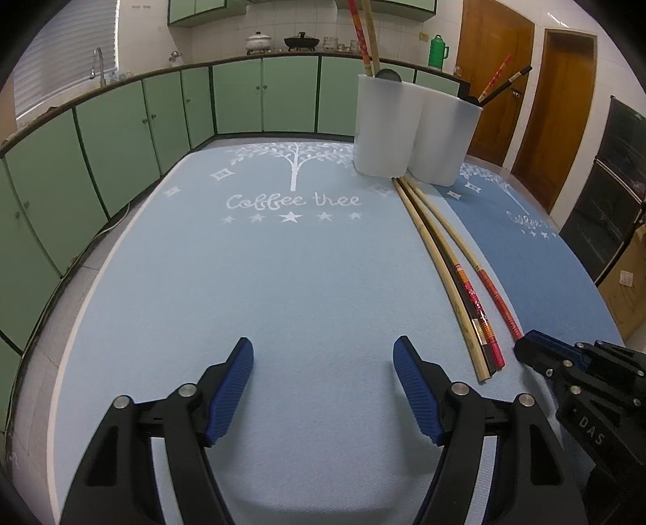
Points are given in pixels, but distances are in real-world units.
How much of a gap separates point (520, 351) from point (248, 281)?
0.199 metres

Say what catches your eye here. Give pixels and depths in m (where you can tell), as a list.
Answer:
- white pot (258, 40)
- black wok (300, 40)
- green thermos (437, 50)
- two-tone blue table mat (282, 282): 0.162 m

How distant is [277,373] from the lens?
12.2 cm

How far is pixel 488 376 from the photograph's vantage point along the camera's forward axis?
116mm

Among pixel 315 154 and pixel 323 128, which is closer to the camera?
pixel 315 154

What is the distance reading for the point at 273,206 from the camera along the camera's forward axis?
0.221 m

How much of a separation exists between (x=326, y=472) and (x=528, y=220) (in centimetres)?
38.6

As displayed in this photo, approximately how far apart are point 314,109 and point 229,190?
1.903 m

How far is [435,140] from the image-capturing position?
0.791 ft

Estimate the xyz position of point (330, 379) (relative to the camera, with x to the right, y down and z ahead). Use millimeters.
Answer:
(4, 55, 121)

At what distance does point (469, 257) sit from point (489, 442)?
6.01 inches

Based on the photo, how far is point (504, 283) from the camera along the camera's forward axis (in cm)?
17.5

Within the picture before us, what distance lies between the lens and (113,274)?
0.155m

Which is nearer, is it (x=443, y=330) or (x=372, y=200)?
(x=443, y=330)

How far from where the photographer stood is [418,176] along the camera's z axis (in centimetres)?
28.8

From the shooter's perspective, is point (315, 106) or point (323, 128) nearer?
point (315, 106)

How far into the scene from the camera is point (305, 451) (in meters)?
0.095

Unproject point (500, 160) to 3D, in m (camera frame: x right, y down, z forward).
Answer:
(2.083, -1.333, 2.111)
